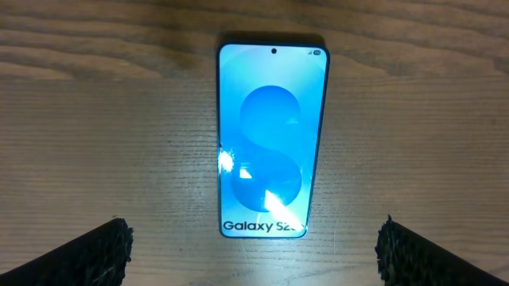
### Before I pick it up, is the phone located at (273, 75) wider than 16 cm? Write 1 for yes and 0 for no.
0

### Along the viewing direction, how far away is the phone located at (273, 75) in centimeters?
17.3 cm.

